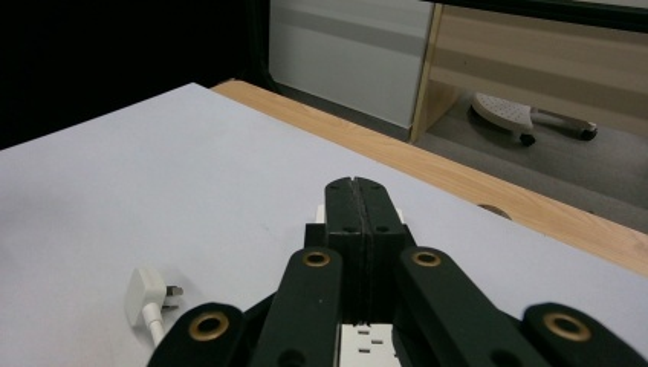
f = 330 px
The surface at (555, 263) or the surface at (336, 45): which one is nearer the camera? Answer: surface at (555, 263)
The surface at (466, 66) or the surface at (145, 109): which one is nearer the camera? Answer: surface at (145, 109)
The surface at (83, 256) or the surface at (340, 83): which one is nearer the camera? Answer: surface at (83, 256)
Depth reading at the surface at (320, 45)? (in metres) Roughly is fine. Answer: 1.6
I'm wondering how far the surface at (336, 45) is from the surface at (340, 83). (in metres) Roughly is fine. Answer: 0.2
For the log: distance between the surface at (83, 256) and the surface at (320, 45)? (in metres) Roughly is fine. Answer: 1.5
